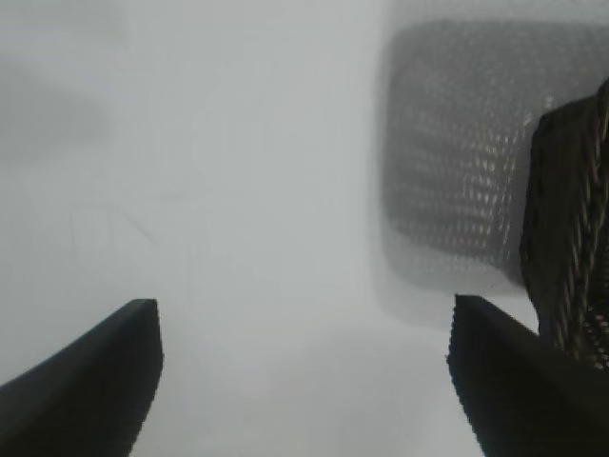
Along the camera's viewing axis, the surface at 148,205 is 32.3 centimeters out.
The surface at 7,347 sits 33.1 centimeters from the camera.
The surface at 317,182 has a depth from the camera of 32.9 centimeters.
The distance from the camera to the surface at 343,228 is 33.6 centimeters.
The surface at 407,396 and the surface at 148,205 sit about 22.9 centimeters from each other.
The camera's distance to the surface at 478,63 comes out to 32.3 centimeters.
